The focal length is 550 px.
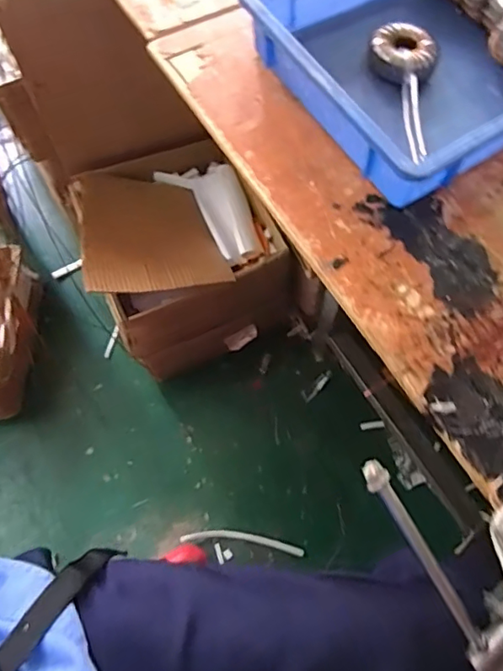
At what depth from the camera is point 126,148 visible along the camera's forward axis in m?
1.052

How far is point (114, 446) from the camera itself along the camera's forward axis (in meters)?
1.200

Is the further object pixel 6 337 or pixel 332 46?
pixel 6 337

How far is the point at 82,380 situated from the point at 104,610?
756 millimetres

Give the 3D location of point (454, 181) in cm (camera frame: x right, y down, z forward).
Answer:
(20.5, -15.6, 51.7)

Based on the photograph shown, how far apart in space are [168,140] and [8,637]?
2.721 feet

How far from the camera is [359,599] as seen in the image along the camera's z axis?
0.543 metres

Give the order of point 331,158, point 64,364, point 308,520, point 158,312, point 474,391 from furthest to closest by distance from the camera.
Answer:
point 64,364, point 308,520, point 158,312, point 331,158, point 474,391

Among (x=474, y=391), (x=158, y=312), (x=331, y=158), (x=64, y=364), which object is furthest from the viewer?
(x=64, y=364)

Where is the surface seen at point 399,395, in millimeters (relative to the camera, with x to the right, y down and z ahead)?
(305, 116, 1130)

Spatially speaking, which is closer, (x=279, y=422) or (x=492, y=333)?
(x=492, y=333)

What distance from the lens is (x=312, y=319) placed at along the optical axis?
4.209 feet

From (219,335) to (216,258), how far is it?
0.642 ft

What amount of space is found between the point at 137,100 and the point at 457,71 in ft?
2.066

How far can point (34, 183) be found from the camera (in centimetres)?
145.1

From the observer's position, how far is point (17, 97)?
36.47 inches

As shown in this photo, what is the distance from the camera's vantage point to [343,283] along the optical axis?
493mm

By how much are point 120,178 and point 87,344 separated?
1.296 feet

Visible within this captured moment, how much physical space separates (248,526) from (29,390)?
1.709ft

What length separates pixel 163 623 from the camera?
524mm

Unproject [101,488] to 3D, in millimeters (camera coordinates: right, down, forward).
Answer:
(-280, 280, 1173)

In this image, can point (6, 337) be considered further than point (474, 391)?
Yes

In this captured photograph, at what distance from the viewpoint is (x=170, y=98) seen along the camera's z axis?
3.262 feet
